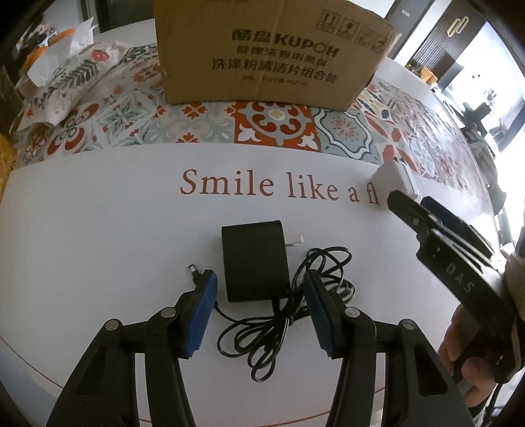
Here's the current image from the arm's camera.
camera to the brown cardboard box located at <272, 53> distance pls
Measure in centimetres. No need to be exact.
Estimated at 14 centimetres.
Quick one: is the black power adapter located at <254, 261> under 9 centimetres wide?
yes
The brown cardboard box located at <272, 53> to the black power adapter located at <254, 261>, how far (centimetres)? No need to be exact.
It's about 18 centimetres.
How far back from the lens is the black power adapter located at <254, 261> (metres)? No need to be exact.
I'd say 0.13 metres.
